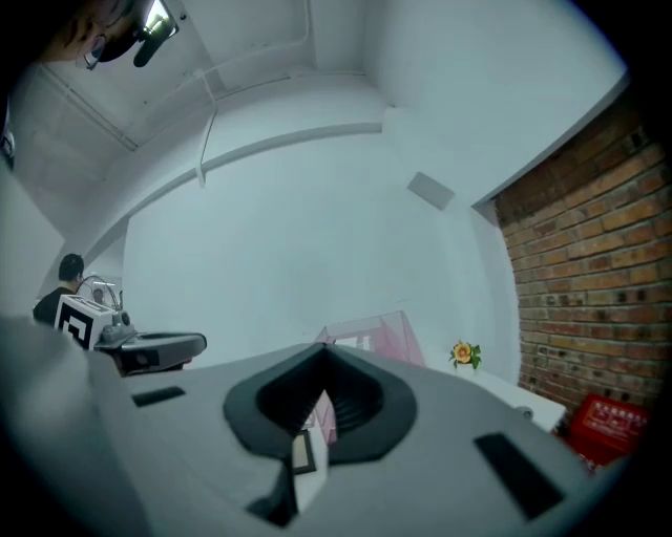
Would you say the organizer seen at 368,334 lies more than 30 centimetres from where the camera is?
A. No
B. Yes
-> B
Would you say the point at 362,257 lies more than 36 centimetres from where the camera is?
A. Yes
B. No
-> A
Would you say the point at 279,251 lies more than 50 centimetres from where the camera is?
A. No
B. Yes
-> B
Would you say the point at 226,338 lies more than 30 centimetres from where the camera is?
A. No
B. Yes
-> B
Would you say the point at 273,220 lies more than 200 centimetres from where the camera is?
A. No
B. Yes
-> A
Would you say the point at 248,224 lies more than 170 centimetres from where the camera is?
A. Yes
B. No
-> B
